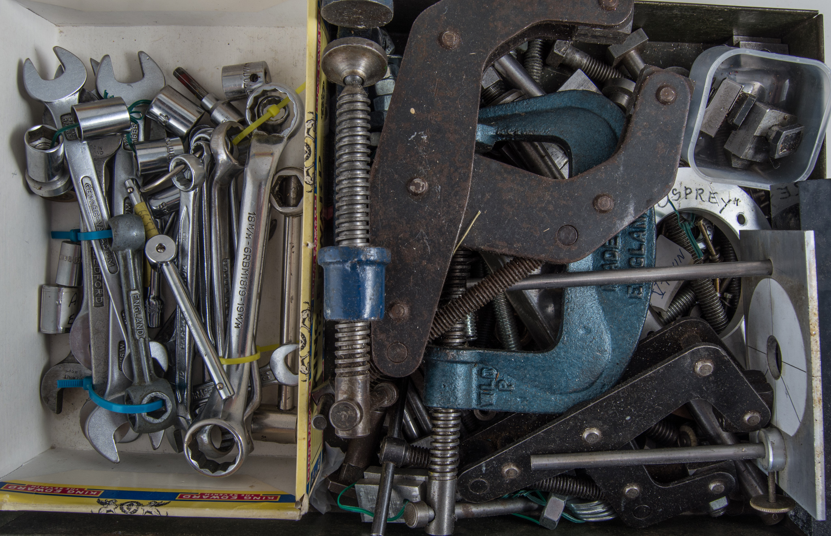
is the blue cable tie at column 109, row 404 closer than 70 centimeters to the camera Yes.
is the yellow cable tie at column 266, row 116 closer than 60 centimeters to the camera Yes.
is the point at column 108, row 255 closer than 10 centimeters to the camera No.
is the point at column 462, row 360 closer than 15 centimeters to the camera No.
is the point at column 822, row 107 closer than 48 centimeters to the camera Yes.
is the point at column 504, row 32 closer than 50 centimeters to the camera Yes.
